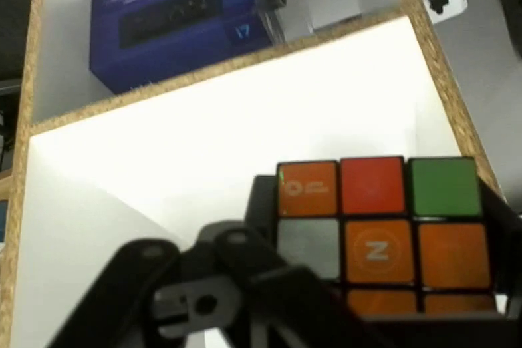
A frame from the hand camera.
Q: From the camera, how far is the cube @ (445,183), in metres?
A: Around 0.146 m.
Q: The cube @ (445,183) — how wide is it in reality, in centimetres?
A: Probably around 2.0 cm.
